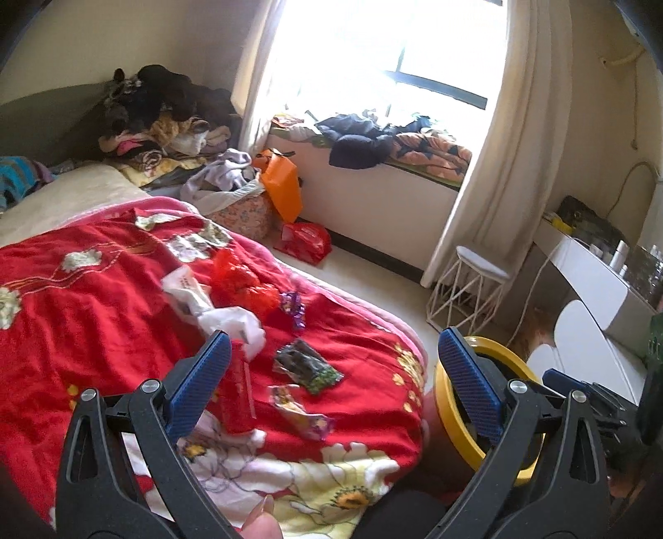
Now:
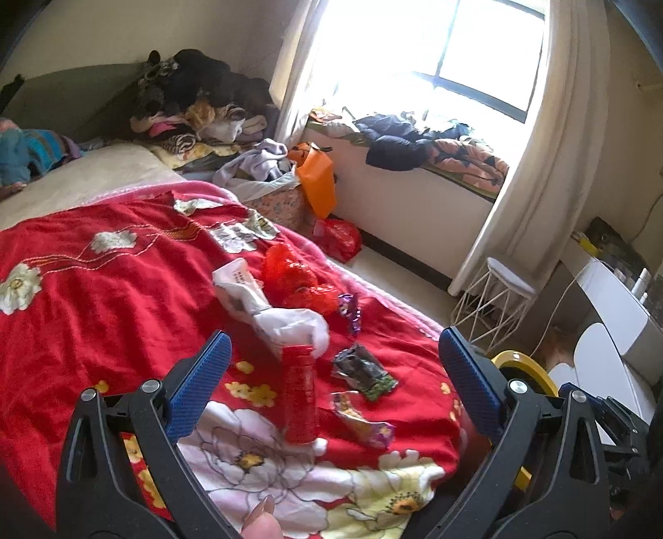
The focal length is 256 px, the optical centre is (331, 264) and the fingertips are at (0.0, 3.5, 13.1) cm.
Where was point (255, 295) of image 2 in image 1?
[199, 298]
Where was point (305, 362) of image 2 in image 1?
[234, 356]
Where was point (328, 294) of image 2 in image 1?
[267, 292]
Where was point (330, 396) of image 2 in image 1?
[269, 390]
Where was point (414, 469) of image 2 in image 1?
[360, 462]
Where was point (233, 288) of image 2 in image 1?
[180, 293]
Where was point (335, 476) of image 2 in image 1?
[273, 467]
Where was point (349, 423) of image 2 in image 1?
[287, 416]
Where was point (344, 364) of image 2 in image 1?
[285, 359]
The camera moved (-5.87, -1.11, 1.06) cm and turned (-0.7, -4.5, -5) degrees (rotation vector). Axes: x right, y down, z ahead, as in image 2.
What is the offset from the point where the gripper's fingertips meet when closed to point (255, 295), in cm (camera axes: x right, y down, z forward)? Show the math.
Match in image 1: (199, 298)
Lens distortion: too large to triangulate
Depth by eye ≈ 29.9 cm
Right of the camera ≈ -9.2 cm
Down from the camera ≈ 3.9 cm
From the fingertips = (right, down, depth) − fingertips = (-9.2, 3.9, 29.9) − (0.0, 3.5, 13.1) = (-9.2, 0.4, 16.8) cm
Would closing now pinch that exact spot? no
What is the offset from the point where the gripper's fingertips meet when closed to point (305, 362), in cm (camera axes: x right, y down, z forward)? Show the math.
Match in image 1: (234, 356)
Lens distortion: too large to triangulate
Depth by eye ≈ 21.6 cm
Right of the camera ≈ -2.4 cm
Down from the camera ≈ 8.8 cm
From the fingertips = (right, down, depth) − fingertips = (-2.4, 8.8, 21.6) − (0.0, 3.5, 13.1) = (-2.4, 5.3, 8.5) cm
Would closing now pinch that exact spot? no
